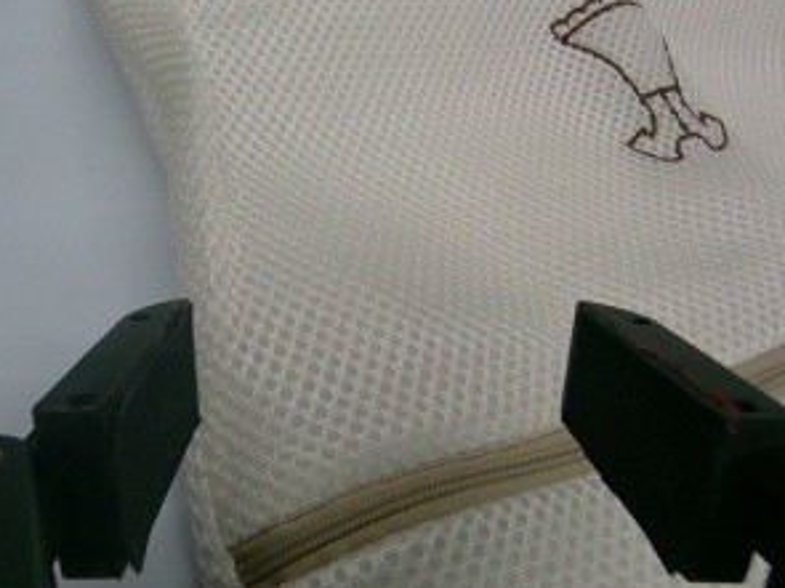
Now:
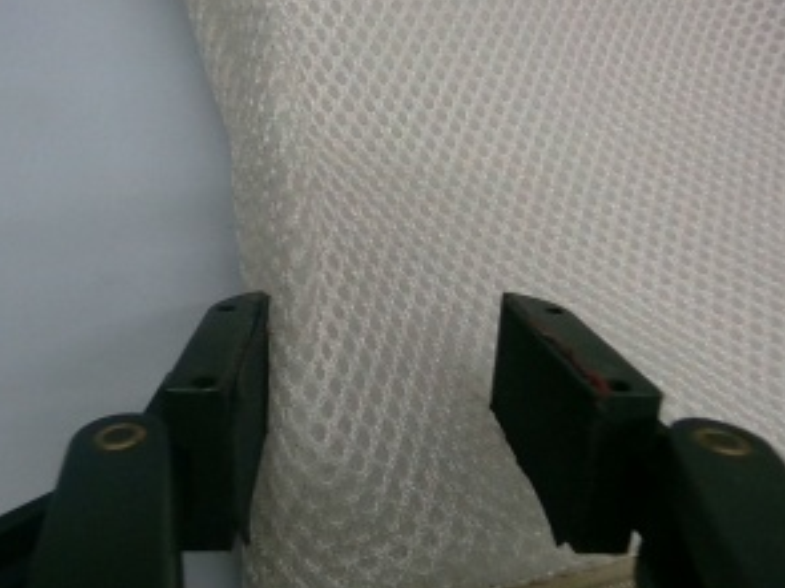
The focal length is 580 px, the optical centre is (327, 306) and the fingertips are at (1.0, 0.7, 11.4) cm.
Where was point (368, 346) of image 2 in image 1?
[302, 350]
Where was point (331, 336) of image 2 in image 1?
[260, 342]
